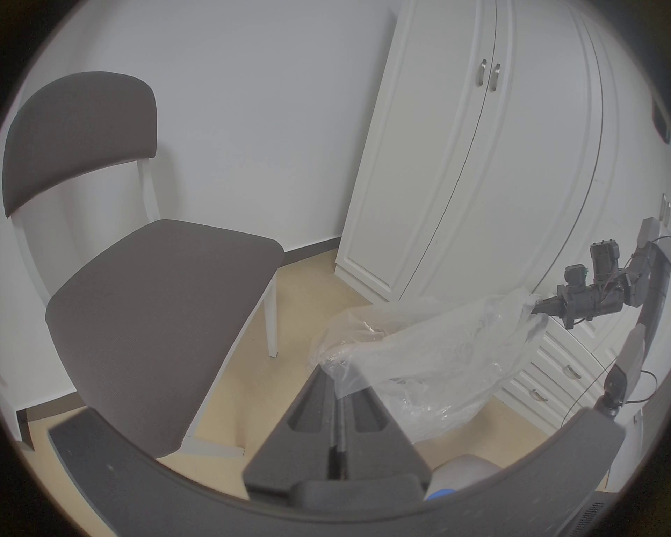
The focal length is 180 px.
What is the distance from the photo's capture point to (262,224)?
2.509 feet

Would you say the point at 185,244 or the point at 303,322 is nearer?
the point at 185,244

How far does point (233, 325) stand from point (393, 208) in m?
0.670

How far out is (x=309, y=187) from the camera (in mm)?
836

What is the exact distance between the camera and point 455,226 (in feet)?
1.748

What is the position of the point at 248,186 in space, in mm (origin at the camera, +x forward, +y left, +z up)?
(619, 333, 320)

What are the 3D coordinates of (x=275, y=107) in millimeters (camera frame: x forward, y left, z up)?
(498, 216, 587)

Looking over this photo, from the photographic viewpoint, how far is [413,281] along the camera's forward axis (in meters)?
0.707

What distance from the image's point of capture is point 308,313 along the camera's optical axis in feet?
2.566

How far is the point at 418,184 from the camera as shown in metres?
0.573

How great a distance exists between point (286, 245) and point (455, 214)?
2.594 ft

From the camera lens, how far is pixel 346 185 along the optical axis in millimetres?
1012

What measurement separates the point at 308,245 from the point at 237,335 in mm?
904

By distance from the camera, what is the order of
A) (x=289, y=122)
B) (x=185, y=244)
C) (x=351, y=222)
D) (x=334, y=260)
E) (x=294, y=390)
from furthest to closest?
1. (x=334, y=260)
2. (x=351, y=222)
3. (x=289, y=122)
4. (x=294, y=390)
5. (x=185, y=244)

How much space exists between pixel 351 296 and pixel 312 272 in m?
0.262

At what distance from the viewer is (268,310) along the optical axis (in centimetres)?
44.0

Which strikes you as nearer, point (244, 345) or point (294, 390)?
point (294, 390)

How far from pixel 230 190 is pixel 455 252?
0.842 metres

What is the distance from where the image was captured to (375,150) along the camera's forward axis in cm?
63.6

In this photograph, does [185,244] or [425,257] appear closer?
[185,244]

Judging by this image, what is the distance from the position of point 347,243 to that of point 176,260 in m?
0.739

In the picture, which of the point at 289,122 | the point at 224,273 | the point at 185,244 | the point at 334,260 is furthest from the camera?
the point at 334,260

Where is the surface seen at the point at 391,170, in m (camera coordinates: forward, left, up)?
(0.622, -0.219, 0.379)
